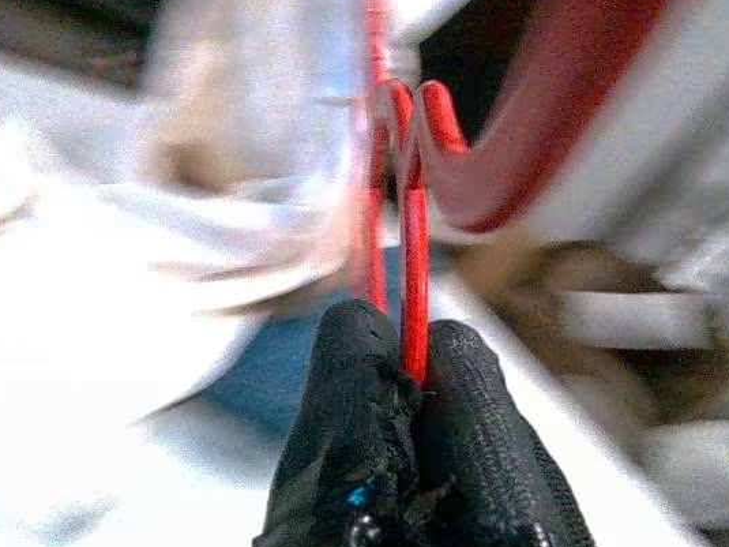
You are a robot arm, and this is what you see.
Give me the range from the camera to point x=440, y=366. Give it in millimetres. 76
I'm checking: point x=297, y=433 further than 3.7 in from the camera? No.
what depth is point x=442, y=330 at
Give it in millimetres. 84
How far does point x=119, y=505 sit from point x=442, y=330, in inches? 9.4
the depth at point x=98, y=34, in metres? 0.981
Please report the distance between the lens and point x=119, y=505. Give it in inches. 10.1
